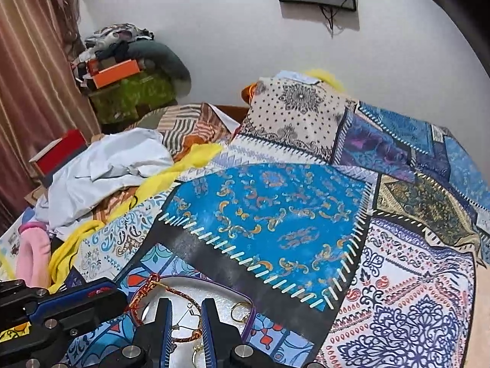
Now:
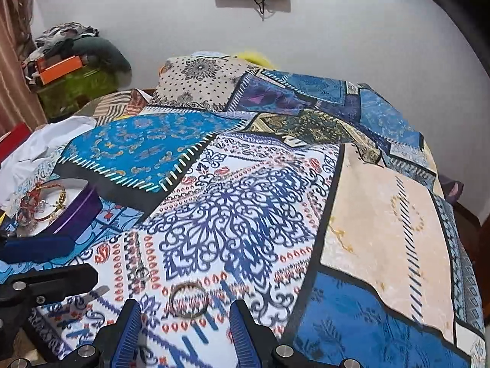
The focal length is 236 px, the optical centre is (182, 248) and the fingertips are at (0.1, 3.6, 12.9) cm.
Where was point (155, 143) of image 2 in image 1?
[303, 224]
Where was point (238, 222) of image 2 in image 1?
out of view
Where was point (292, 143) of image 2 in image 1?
[430, 240]
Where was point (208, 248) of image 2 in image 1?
out of view
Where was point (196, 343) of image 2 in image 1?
out of view
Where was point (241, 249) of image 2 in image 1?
out of view
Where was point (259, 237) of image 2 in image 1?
out of view
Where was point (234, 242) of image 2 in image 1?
out of view
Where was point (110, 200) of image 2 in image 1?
[263, 312]
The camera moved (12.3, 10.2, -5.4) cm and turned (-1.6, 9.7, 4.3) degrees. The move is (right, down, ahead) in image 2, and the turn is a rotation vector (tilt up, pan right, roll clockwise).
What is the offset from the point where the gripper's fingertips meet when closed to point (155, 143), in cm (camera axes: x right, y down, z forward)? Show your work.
In image 1: (303, 224)
Lens distortion: too large to triangulate
Estimated depth ≈ 29.8 cm
Right of the camera ≈ -3.6 cm
Down from the camera ≈ -14.4 cm
From the fingertips = (right, down, depth) - fingertips = (-3.6, -14.4, 29.8) - (0.1, 3.6, 12.9) = (-3.7, -18.0, 16.9) cm
Between the fingers? no
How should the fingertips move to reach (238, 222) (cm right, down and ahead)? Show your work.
In image 1: out of view, so can't triangulate
Estimated depth ≈ 15.4 cm
Right of the camera ≈ 3.8 cm
Down from the camera ≈ -1.8 cm
From the fingertips = (right, down, depth) - fingertips = (3.8, -1.8, 15.4) - (0.1, 3.6, 12.9) = (3.7, -5.4, 2.5) cm
Between the fingers? no
